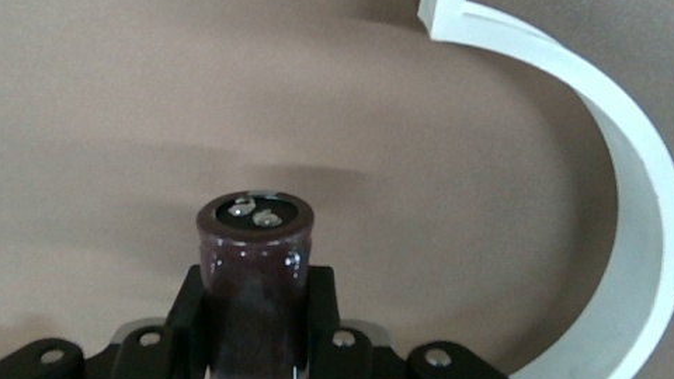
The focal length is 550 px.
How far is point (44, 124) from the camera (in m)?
0.18
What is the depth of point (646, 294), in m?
0.16
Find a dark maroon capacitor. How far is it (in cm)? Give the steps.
Location: (253, 302)
Edge pixels: (209, 316), (304, 316)
Size in the image = 304 − 209 = 95 px
Physical size ≈ 2.4 cm
Depth = focal length × physical size / size in the image = 550 × 2.4 / 95 = 13.9 cm
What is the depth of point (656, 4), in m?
0.16
